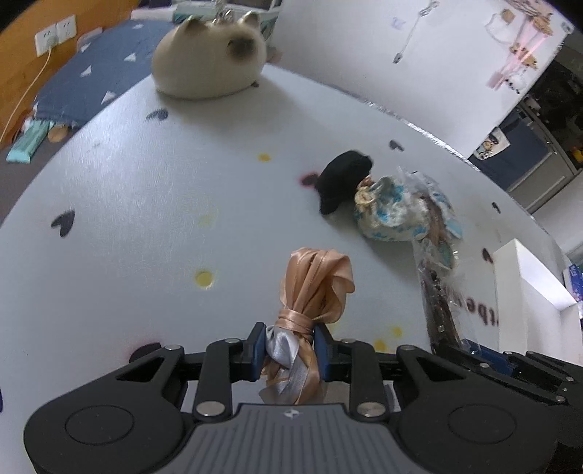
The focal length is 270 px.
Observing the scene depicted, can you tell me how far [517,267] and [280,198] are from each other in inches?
12.89

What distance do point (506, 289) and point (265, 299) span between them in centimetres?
32.5

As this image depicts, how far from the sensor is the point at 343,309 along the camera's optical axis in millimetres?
149

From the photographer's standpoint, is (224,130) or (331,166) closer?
(331,166)

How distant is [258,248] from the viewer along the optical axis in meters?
0.234

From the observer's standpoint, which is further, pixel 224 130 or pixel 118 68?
pixel 118 68

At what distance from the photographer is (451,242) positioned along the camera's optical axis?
293mm

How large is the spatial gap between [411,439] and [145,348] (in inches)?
7.24

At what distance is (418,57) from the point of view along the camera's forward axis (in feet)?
2.644

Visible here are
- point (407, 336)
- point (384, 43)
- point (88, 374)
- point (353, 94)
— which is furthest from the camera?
point (353, 94)

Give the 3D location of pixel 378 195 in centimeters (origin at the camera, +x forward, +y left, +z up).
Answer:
(25.4, -8.6, 7.0)

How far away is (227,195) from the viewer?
24.9cm

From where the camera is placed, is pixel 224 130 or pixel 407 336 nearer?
pixel 407 336

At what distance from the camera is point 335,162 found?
254mm

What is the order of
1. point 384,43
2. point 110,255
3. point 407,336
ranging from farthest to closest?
point 384,43, point 407,336, point 110,255

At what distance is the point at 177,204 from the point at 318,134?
0.211m

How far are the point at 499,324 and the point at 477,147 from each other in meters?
1.263

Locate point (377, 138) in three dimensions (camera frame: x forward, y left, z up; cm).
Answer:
(37.4, -13.4, 19.8)

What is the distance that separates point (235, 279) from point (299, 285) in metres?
0.084

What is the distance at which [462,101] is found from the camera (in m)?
0.902

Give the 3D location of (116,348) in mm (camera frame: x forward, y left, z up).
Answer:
(165, 129, -60)

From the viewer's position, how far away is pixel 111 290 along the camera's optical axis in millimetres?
181

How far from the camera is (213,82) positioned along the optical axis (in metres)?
0.287
